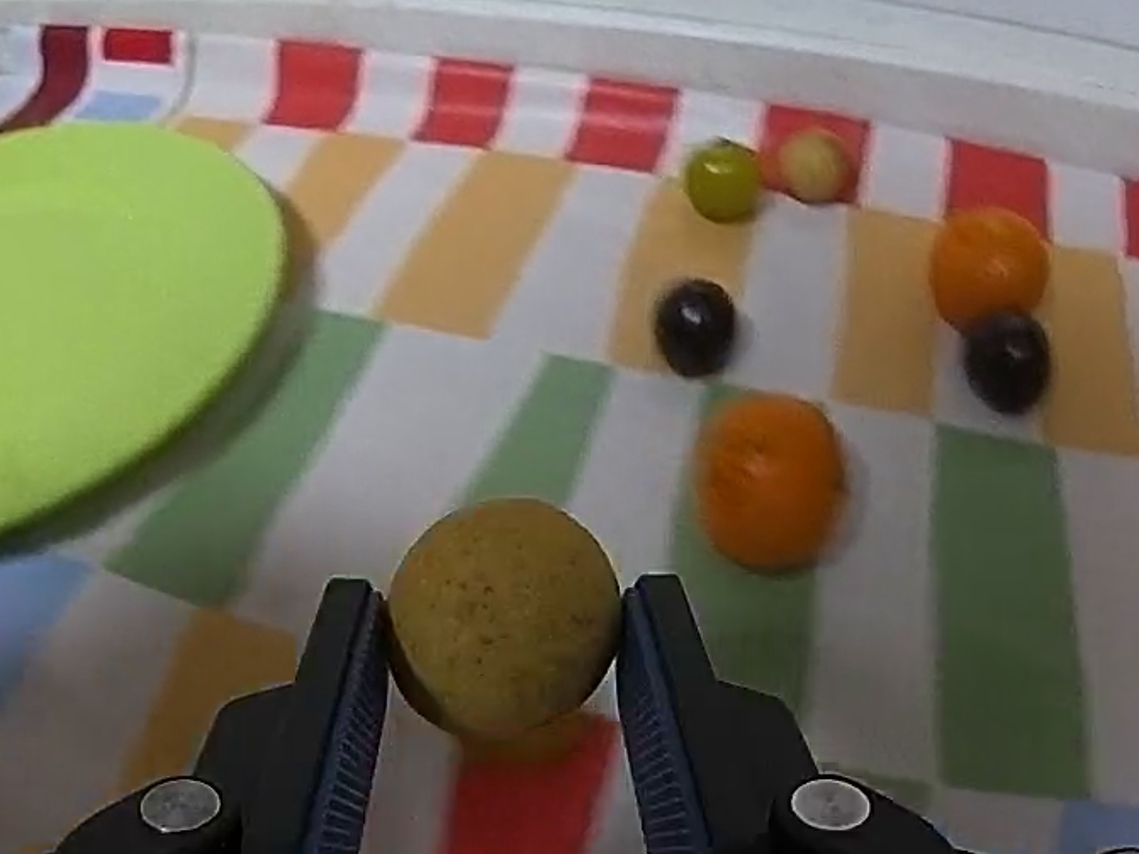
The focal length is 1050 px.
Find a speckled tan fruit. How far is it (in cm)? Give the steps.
Pixel: (499, 596)
Edge pixels: (497, 502), (513, 739)
Size in the image = sqrt((513 - 497)**2 + (739 - 502)**2) = 238 px
Real size ~ 2.8 cm
Depth = focal length * real size / size in the image = 1050 * 2.8 / 238 = 12.4 cm
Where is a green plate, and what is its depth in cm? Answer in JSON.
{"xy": [28, 304], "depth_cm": 33.6}
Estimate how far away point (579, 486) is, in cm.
27.6
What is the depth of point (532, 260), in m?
0.355
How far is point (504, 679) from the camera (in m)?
0.111
